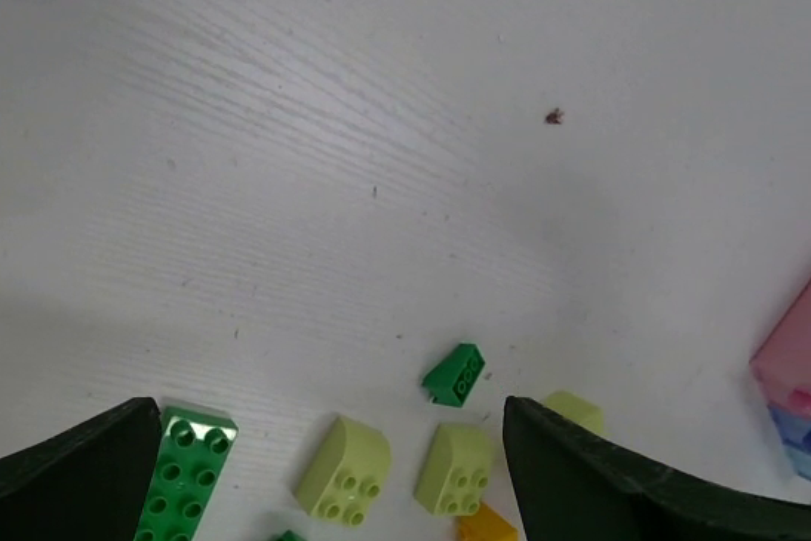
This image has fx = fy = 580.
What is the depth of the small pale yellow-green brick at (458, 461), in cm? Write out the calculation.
True span: about 5.2 cm
Endpoints: (441, 515), (471, 426)
Span in the image = sqrt((471 - 441)^2 + (515 - 426)^2) = 94 px
Distance from the camera = focal length * true span / span in the image = 580 * 5.2 / 94 = 32.1 cm
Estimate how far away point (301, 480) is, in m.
0.292
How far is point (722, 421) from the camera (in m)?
0.488
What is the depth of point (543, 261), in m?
0.325
